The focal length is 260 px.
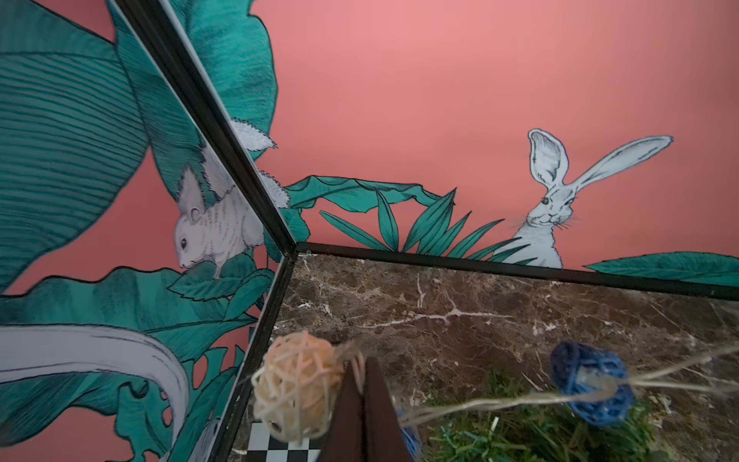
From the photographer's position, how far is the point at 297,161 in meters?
0.454

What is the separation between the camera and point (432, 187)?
0.446 meters

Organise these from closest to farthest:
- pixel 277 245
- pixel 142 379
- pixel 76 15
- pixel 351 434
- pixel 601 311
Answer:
pixel 351 434, pixel 76 15, pixel 142 379, pixel 601 311, pixel 277 245

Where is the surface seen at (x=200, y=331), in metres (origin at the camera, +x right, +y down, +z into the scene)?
(-0.262, 0.162, 0.418)

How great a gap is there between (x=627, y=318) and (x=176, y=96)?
0.796 metres

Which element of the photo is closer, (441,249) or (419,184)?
(419,184)

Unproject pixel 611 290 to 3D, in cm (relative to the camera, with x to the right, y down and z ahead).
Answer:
(46.9, 11.7, 48.6)

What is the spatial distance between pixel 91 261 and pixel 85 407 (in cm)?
14.5

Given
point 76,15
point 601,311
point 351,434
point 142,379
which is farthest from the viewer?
point 601,311

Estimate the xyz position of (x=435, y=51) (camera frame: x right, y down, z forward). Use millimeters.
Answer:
(82, -184, 295)

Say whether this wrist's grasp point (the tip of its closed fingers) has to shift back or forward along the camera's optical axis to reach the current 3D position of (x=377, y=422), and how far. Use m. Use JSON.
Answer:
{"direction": "back", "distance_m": 0.030}

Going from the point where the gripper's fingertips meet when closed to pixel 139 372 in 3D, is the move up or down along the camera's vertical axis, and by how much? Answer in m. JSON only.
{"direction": "down", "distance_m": 0.124}

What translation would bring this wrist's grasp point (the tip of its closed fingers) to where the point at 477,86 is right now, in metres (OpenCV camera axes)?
(0.139, -0.207, 0.219)

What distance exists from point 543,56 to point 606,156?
6.94 inches

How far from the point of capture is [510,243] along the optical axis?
51.9 centimetres

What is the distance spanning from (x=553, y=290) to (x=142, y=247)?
67.2cm

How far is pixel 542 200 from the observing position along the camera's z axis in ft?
1.398

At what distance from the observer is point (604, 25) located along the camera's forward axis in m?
0.254

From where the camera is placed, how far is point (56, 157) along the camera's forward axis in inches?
9.40

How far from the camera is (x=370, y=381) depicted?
0.080 metres

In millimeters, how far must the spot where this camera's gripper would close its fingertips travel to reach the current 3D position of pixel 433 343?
426

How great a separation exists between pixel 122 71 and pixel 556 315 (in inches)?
28.50

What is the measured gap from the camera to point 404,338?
48.4cm

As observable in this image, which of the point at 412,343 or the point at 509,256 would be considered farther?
the point at 509,256

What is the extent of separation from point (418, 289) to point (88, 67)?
0.550 metres

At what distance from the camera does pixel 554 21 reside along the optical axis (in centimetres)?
25.8

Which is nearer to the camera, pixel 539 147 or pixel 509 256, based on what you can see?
pixel 539 147
